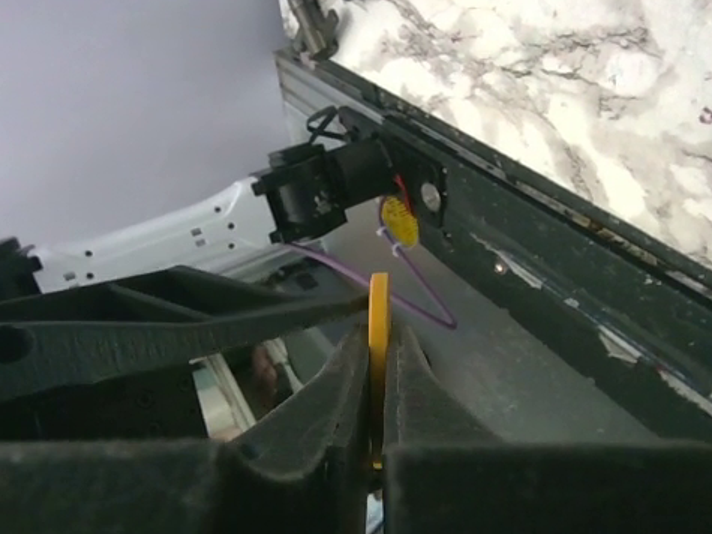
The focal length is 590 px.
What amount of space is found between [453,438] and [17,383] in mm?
105

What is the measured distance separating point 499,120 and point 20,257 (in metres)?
0.38

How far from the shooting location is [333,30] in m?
0.61

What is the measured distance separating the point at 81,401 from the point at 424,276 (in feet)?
1.66

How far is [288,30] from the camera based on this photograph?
73.5cm

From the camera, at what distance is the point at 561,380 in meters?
0.49

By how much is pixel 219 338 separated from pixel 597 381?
38.0 centimetres

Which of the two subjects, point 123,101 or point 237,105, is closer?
point 123,101

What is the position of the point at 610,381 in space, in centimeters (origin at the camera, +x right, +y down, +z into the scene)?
(19.2, 8.6, 42.8)

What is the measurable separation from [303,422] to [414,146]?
493 millimetres

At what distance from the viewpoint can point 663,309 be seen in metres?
0.36

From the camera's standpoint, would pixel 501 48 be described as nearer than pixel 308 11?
Yes

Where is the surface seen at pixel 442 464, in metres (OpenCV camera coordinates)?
(0.005, 0.011, 0.032)

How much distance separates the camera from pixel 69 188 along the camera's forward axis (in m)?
0.77

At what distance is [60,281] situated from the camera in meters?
0.49

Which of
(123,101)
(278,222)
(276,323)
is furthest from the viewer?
(123,101)

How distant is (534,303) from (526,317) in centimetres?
2.2

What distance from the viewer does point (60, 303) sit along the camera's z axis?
168mm

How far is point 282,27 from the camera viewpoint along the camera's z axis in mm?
794

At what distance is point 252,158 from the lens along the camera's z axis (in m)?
0.86

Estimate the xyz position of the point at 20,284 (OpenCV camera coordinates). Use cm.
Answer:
(-26.0, 1.3, 47.8)

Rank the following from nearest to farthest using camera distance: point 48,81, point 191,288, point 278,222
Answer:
point 191,288 → point 278,222 → point 48,81

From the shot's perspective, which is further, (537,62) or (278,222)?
(278,222)
